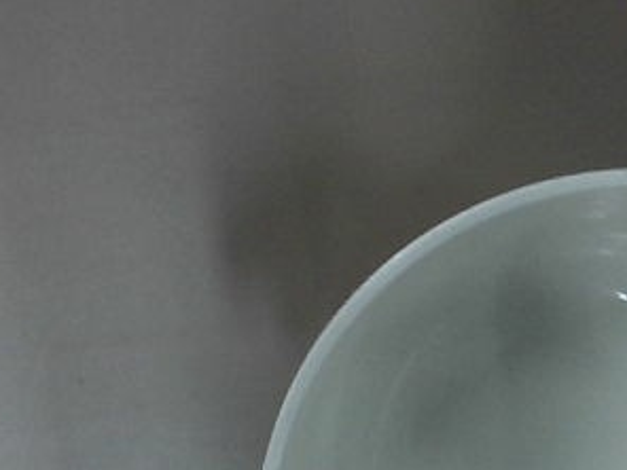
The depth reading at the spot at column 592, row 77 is 21.9 cm.
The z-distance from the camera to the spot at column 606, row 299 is 22.0 cm.
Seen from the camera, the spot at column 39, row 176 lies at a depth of 22.3 cm.
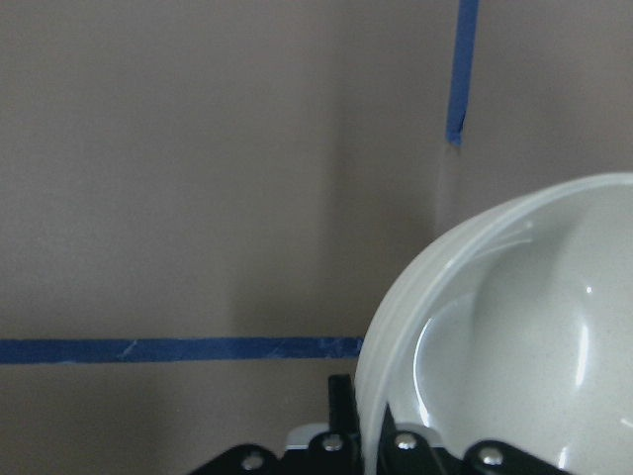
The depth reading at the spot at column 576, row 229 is 18.0 cm.
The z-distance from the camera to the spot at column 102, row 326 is 18.0 cm.
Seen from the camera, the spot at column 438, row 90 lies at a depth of 20.4 cm.
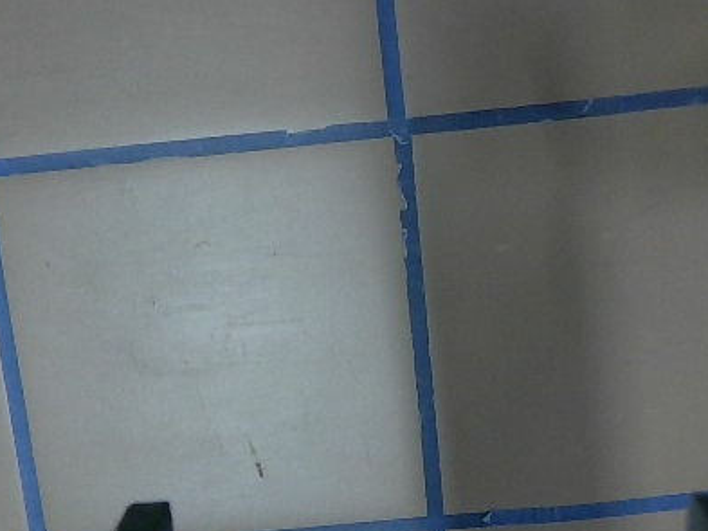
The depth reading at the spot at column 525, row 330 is 48.8 cm.
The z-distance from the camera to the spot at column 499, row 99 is 45.8 cm.
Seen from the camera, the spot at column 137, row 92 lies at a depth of 46.1 cm.
